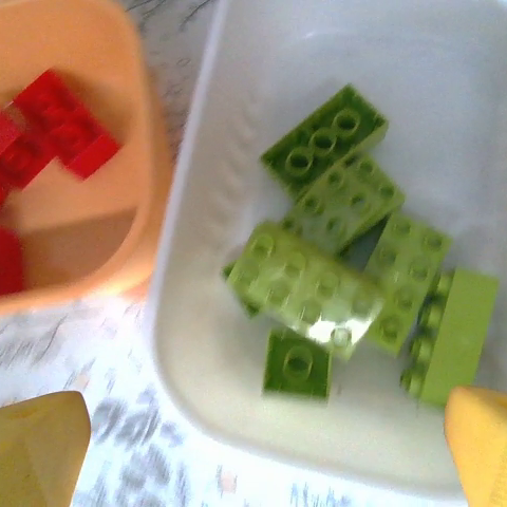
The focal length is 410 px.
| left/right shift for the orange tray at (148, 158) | left 5.1 centimeters |
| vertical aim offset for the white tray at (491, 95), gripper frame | up 5.5 centimeters |
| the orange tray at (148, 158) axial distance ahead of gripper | 11.5 centimeters |
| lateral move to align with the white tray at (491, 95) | right 12.8 centimeters |
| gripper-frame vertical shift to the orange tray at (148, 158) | up 3.2 centimeters |
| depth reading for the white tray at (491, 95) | 22.6 centimeters |
